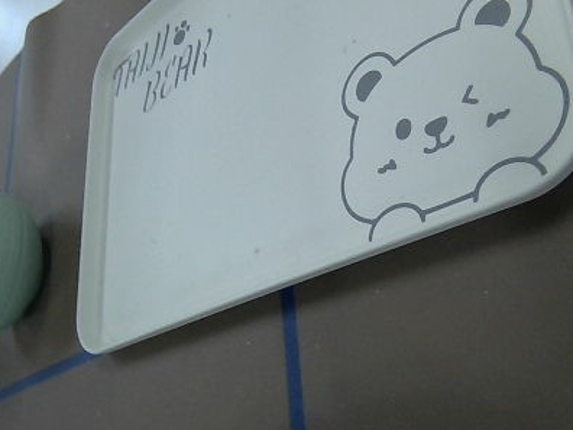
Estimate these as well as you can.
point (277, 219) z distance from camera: 37.0 centimetres
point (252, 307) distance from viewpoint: 36.9 centimetres
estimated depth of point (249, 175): 39.9 centimetres
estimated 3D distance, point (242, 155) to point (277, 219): 5.9 centimetres
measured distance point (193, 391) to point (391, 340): 14.6 centimetres
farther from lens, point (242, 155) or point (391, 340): point (242, 155)
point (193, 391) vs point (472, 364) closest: point (472, 364)
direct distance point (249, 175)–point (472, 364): 18.5 centimetres
